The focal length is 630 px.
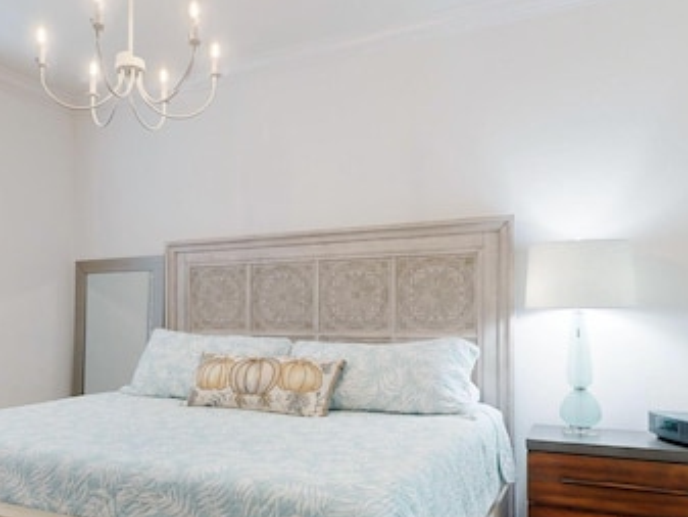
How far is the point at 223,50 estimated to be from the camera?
381cm

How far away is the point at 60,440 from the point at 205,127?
2617 mm

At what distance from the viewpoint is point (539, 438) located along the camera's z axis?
9.07 ft

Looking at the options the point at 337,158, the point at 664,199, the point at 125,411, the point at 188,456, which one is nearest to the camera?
the point at 188,456

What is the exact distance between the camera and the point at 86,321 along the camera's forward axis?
4.33m

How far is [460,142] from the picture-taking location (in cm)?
354

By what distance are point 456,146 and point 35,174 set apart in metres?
2.78

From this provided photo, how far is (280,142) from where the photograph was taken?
3920mm

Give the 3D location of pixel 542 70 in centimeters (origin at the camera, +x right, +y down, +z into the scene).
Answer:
(96, -93, 344)

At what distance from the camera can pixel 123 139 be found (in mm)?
4366

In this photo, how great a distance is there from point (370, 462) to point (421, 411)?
103 cm

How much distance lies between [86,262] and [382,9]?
2.60m

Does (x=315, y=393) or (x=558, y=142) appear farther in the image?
(x=558, y=142)

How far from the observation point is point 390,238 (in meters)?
3.52

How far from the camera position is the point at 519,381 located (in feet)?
10.7

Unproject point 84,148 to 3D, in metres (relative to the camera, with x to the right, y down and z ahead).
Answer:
(-1.93, -0.81, 4.50)

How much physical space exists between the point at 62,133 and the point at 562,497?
392 centimetres

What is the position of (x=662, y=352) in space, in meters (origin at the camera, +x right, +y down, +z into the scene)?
(1.44, 0.45, 3.10)

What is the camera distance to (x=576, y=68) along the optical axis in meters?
3.38

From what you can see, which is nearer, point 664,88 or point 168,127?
point 664,88

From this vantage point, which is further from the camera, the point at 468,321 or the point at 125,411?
the point at 468,321

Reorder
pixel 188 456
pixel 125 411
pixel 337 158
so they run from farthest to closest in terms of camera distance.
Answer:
pixel 337 158 > pixel 125 411 > pixel 188 456

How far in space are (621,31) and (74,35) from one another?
2.85 m
